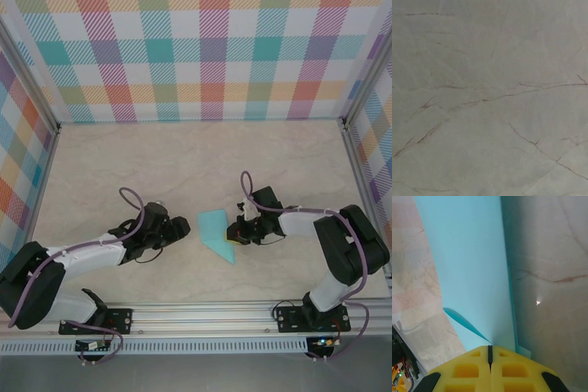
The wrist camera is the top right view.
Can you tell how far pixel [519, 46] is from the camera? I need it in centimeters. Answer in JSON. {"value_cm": 14}
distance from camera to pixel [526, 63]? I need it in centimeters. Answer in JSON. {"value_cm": 14}
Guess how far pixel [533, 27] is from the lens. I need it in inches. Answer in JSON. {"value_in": 6}
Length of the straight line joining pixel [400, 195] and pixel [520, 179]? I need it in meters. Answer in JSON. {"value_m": 0.05}
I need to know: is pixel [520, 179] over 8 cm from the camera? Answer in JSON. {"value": true}
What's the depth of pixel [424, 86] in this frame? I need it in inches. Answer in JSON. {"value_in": 5}
